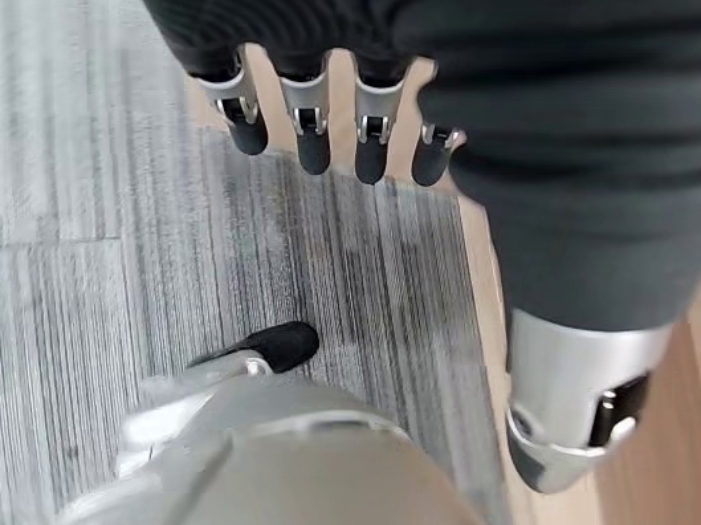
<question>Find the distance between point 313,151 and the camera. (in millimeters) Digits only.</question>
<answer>188</answer>
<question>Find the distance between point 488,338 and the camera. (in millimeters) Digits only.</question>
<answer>658</answer>
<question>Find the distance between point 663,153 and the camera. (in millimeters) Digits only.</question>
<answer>47</answer>
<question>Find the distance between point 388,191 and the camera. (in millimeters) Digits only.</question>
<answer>673</answer>
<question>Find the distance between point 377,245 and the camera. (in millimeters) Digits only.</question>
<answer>656</answer>
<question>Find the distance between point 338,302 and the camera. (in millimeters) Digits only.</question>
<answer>628</answer>
